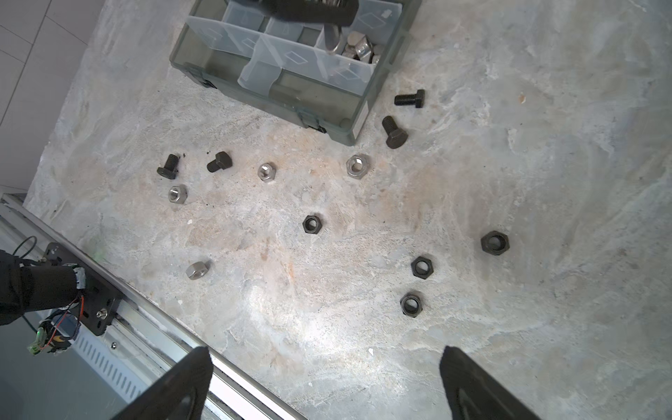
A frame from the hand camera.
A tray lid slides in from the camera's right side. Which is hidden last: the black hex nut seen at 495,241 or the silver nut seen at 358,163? The silver nut.
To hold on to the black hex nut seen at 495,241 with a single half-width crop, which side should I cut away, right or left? Left.
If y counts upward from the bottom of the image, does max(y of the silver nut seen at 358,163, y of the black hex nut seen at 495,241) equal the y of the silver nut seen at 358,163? Yes.
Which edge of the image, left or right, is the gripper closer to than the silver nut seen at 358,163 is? Left.
